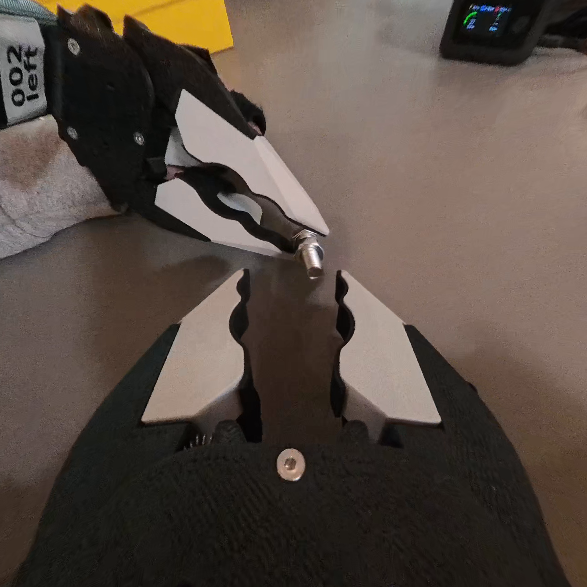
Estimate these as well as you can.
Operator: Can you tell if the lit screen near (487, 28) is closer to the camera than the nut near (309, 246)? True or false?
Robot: false
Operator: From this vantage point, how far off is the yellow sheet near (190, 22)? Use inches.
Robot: I'd estimate 10.7 inches.
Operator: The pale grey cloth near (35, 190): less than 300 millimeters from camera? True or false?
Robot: true
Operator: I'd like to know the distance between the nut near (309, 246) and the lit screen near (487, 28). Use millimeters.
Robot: It's about 258 millimeters.
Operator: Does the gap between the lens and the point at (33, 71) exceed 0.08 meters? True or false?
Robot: true
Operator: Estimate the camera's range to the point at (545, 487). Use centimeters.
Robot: Estimated at 11.0 centimeters.
